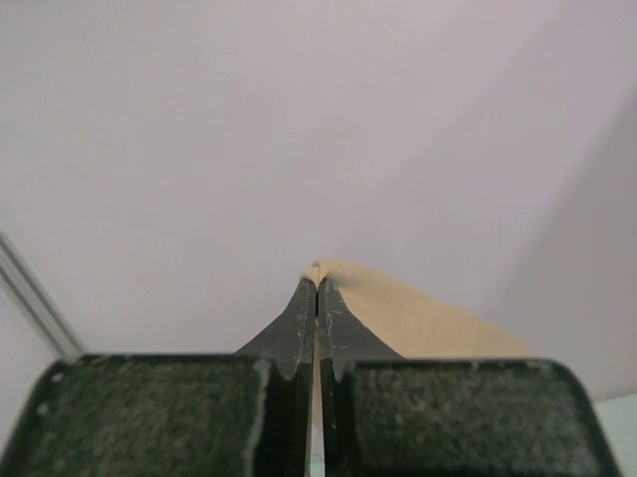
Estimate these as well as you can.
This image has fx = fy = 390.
From the viewpoint of this photo, the point at (162,276) is 593 millimetres away.
Straight-line distance, the point at (162,276) to the point at (204,105): 267 millimetres.
The scene depth at the point at (497,294) is 638 millimetres.
The straight-line distance between the point at (468,157) and the point at (497,294) is 244 millimetres.
Looking through the camera, the point at (453,211) is about 571 millimetres away.
The camera sees the point at (468,157) at a depth of 535 millimetres.
